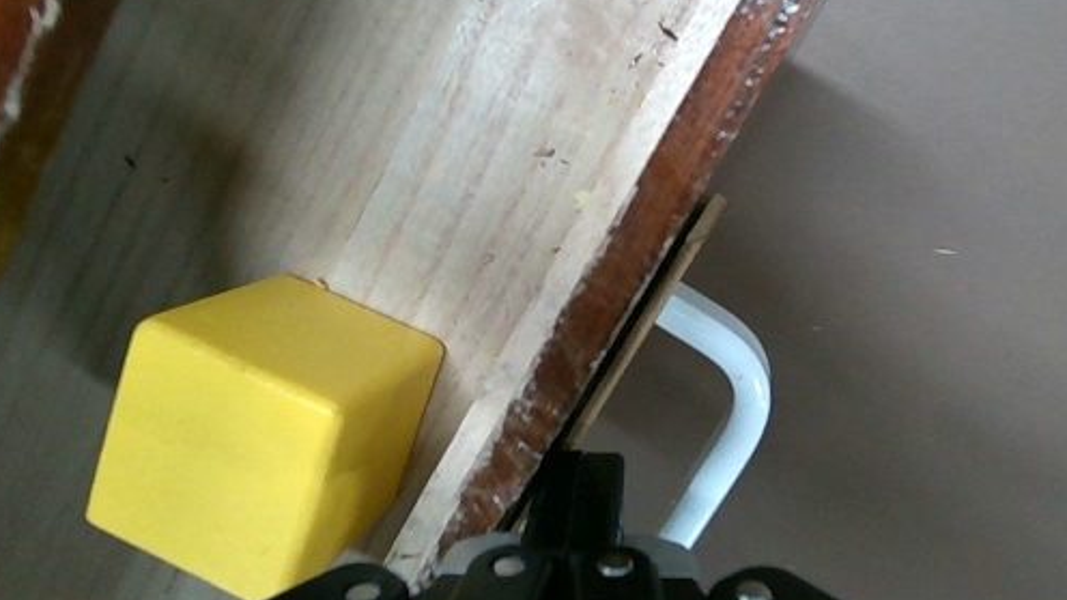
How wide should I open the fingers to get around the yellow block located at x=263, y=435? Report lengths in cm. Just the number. 6.0
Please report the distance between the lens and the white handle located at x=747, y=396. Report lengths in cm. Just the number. 21.6
